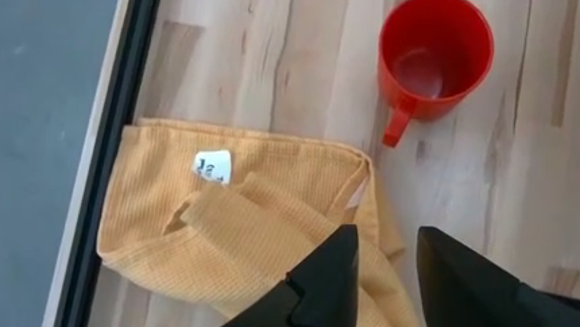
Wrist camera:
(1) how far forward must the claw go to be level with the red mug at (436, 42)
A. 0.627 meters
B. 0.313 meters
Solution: B
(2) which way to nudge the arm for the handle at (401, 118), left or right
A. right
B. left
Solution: A
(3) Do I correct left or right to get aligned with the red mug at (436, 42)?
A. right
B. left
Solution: A
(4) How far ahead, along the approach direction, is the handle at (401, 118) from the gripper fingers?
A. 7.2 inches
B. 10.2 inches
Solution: B
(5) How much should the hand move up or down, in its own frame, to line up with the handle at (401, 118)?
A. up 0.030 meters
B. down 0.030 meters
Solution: B
